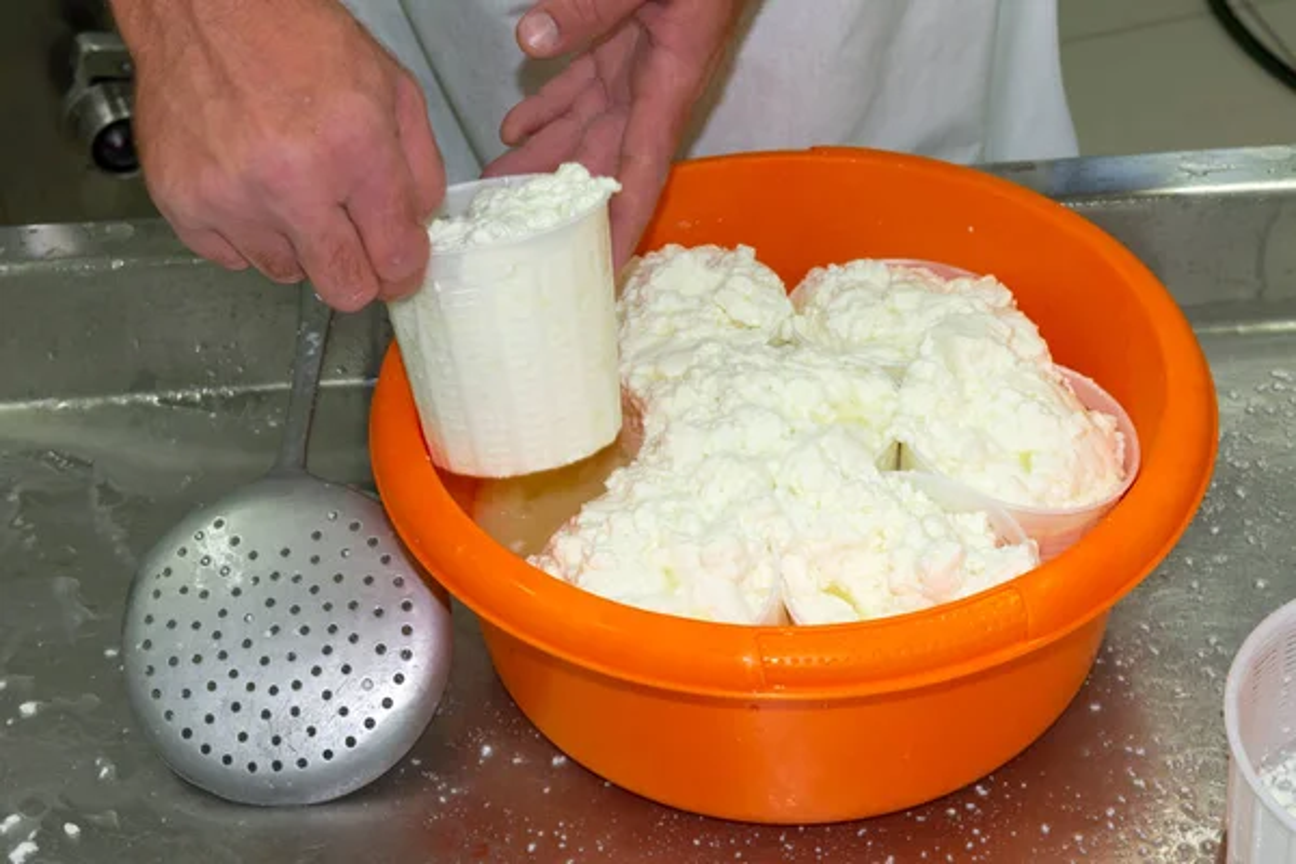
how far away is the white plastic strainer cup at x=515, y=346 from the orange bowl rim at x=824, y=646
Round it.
19 cm.
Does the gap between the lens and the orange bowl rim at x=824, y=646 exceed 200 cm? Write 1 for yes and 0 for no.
0
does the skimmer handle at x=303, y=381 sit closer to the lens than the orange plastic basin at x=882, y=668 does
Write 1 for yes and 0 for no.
0
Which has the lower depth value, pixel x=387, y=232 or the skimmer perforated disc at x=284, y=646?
Pixel x=387, y=232.
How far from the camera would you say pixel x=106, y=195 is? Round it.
161 cm.
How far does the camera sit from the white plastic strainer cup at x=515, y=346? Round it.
104 cm.
